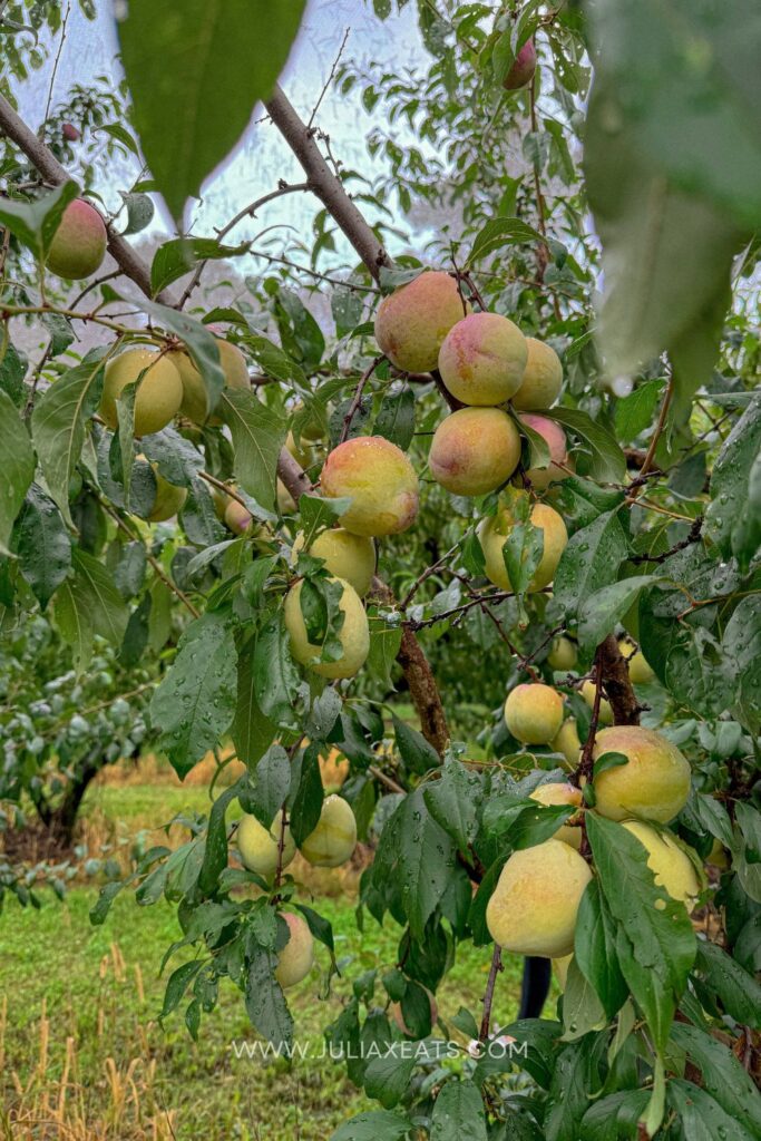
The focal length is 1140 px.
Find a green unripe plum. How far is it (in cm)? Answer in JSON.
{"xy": [538, 900], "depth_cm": 46.5}
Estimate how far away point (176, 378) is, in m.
0.526
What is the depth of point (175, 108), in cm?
18.8
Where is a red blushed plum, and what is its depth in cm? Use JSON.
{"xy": [418, 321], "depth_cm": 56.0}
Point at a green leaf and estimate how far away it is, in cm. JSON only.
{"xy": [644, 924], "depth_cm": 42.6}
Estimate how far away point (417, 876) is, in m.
0.715
